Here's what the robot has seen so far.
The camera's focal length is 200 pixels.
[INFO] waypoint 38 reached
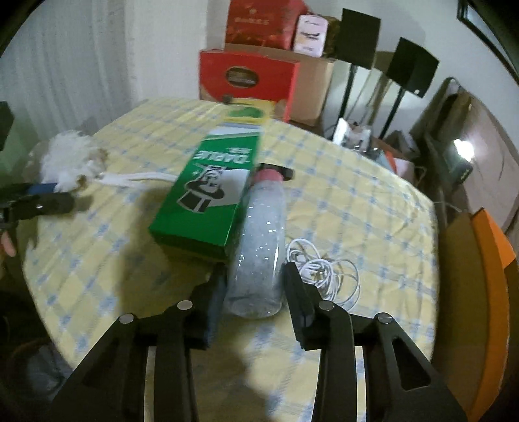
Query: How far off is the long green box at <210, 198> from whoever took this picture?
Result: 0.116 m
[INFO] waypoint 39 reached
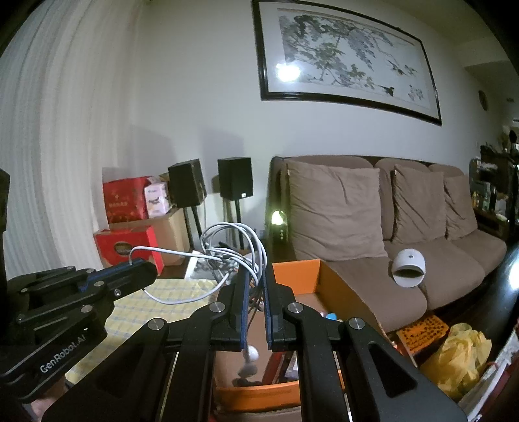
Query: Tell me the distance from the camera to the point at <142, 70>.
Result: 0.963 m
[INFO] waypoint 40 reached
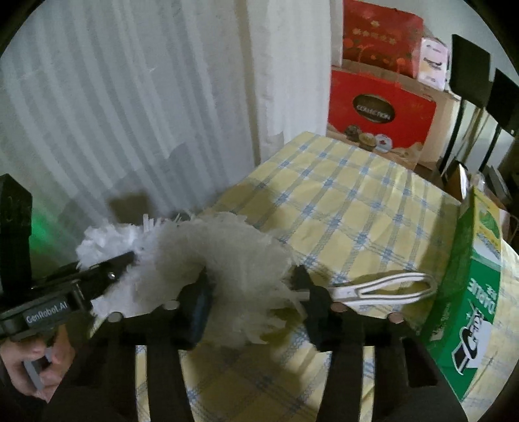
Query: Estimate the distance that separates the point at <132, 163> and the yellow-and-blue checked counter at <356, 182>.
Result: 0.305 m
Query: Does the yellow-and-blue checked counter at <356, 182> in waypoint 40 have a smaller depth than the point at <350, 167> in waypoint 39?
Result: Yes
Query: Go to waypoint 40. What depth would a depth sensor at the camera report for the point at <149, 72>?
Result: 0.198 m
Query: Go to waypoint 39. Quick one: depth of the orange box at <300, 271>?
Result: 0.449 m
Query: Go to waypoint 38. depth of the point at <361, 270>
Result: 0.141 m
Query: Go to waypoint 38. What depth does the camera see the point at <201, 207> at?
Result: 0.112 m
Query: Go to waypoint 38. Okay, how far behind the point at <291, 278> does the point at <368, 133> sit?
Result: 0.440 m
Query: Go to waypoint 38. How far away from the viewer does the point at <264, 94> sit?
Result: 0.529 m
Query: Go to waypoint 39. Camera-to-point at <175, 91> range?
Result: 1.057 m
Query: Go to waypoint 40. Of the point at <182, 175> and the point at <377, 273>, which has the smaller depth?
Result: The point at <377, 273>
